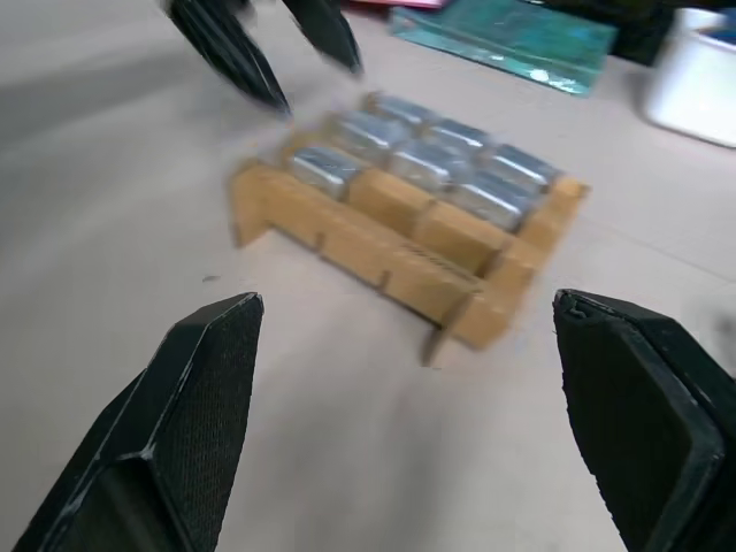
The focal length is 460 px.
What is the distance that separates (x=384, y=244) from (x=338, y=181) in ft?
0.162

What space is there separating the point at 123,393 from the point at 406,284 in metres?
0.193

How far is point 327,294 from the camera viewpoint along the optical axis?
264 mm

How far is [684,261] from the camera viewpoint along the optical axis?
334 millimetres

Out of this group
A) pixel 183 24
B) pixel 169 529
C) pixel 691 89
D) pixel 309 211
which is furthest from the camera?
pixel 691 89

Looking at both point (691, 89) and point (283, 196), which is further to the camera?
point (691, 89)

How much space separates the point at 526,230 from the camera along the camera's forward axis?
0.270 m

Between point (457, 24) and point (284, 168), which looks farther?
point (457, 24)

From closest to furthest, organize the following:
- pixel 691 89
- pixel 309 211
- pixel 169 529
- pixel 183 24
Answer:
pixel 169 529 < pixel 183 24 < pixel 309 211 < pixel 691 89

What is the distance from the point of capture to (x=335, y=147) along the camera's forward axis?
0.952 ft

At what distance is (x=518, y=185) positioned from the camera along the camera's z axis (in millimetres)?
309

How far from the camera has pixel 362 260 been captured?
10.18 inches

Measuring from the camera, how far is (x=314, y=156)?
0.903 ft

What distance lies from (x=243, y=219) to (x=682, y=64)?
0.451 m

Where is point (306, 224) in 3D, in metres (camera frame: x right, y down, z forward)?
(-0.033, -0.030, 0.271)

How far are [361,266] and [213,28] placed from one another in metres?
0.137

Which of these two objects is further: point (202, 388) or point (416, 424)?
point (416, 424)

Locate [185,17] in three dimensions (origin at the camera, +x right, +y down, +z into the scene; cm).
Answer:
(-7.6, -11.1, 19.5)

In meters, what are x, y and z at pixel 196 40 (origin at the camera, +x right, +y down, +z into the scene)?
(-0.073, -0.104, 0.200)

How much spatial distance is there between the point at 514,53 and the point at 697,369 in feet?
1.726

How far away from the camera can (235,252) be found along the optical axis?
27.6 centimetres

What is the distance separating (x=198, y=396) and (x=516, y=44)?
56.0 centimetres

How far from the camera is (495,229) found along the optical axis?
10.59 inches
